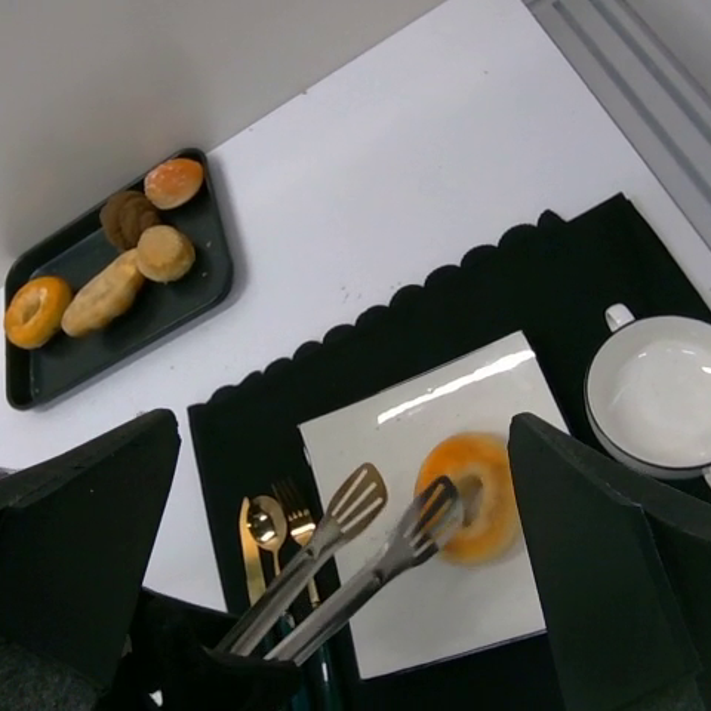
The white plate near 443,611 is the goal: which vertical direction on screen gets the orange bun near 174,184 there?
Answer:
Down
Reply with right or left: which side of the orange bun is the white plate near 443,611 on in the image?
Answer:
Right
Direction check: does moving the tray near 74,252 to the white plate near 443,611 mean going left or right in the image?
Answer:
Right
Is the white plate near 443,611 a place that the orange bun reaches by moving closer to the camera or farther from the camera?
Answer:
Closer
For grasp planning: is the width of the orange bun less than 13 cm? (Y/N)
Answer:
Y
